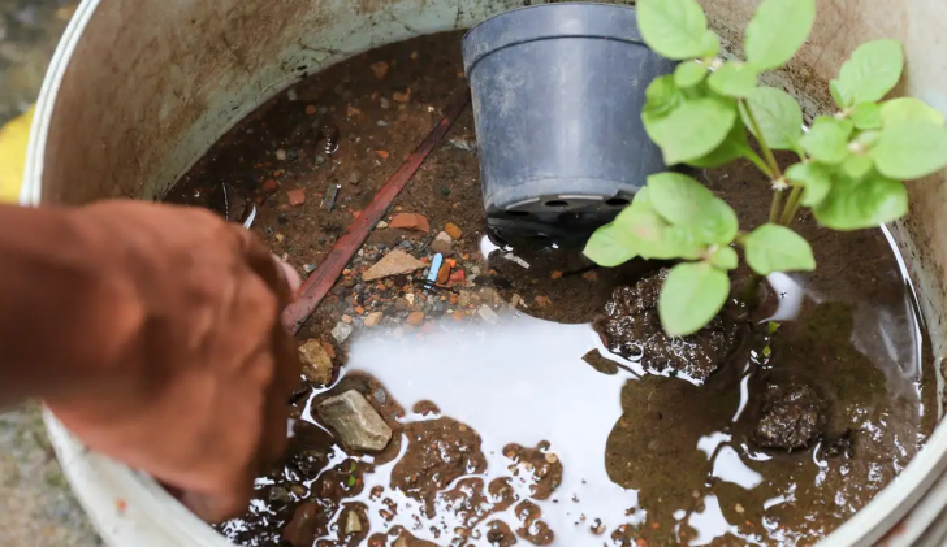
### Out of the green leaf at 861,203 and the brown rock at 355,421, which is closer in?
the green leaf

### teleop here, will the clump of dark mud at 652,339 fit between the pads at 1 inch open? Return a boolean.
false

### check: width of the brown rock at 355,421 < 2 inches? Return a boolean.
true

